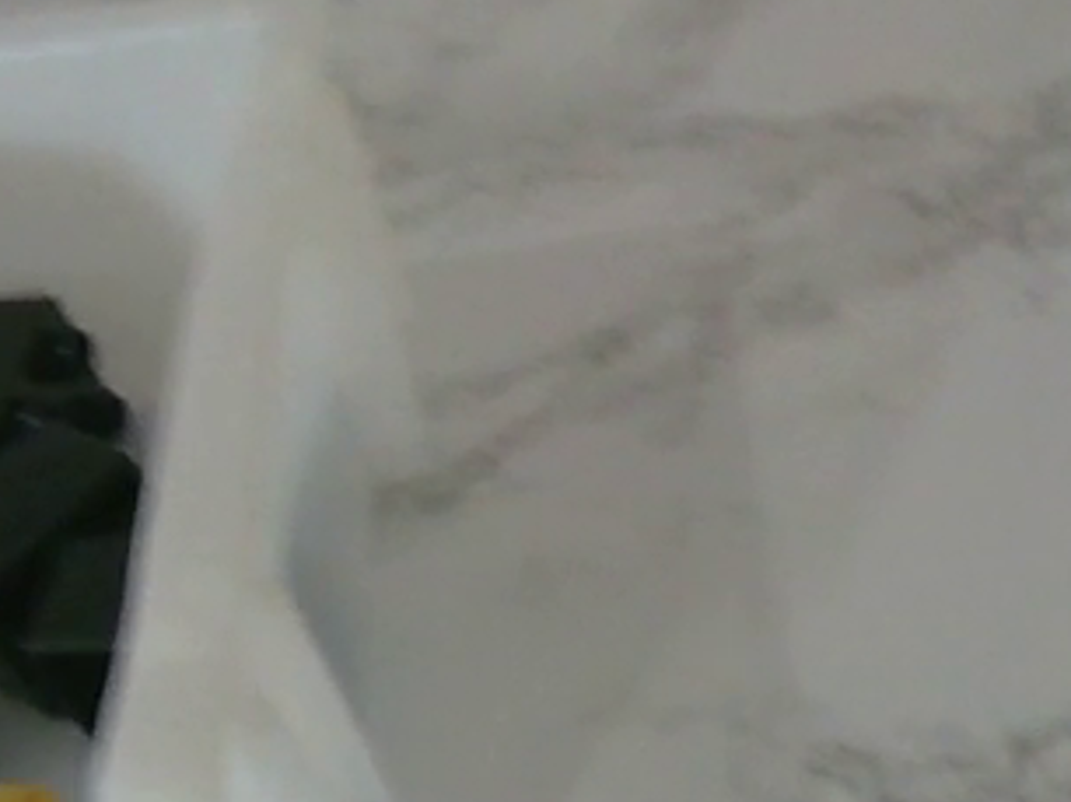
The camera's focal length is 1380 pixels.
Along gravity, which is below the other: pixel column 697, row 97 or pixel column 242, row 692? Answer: pixel column 697, row 97
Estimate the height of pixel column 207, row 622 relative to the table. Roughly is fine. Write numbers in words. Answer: eight centimetres
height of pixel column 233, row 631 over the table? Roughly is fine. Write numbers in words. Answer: eight centimetres
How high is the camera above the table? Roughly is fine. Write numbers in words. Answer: nineteen centimetres
